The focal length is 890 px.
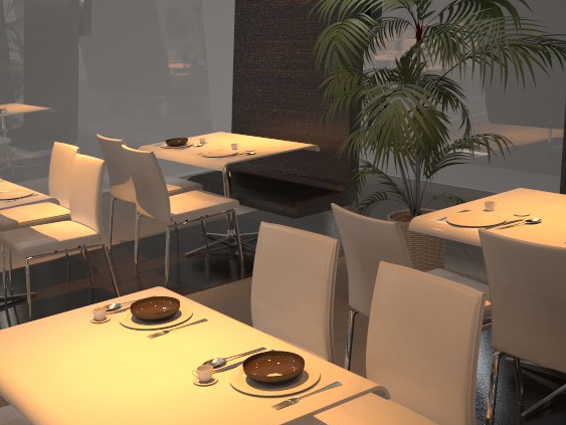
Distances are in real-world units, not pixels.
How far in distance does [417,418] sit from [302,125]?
3837 millimetres

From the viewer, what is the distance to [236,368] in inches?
98.0

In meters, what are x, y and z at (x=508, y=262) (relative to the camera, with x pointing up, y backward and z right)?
(-0.17, -3.13, 0.76)

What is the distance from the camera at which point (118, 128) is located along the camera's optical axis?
822 cm

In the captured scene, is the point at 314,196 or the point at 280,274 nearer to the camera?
the point at 280,274

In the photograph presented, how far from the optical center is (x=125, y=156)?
5.94m

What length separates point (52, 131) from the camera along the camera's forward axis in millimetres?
7823

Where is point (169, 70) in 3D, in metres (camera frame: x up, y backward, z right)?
(1.37, -8.45, -1.09)

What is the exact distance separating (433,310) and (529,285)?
0.56 metres

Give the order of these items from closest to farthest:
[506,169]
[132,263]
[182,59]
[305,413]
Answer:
[305,413] < [132,263] < [506,169] < [182,59]

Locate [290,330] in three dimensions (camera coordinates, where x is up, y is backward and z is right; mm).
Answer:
(-437, -3372, 23)

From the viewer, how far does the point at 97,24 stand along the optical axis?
312 inches

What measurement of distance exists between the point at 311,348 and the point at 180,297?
0.53m

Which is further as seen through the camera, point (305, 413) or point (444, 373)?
point (444, 373)

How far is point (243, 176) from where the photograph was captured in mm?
6781

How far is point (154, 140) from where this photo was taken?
8.48 meters

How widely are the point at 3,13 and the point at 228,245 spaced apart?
297cm

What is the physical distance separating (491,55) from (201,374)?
9.83 feet

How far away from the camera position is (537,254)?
3009 millimetres

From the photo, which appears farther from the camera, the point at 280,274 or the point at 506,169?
the point at 506,169

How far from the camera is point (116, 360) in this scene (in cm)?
261

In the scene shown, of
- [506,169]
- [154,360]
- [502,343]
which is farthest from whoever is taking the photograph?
[506,169]

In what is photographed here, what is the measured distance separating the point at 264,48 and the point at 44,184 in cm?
254
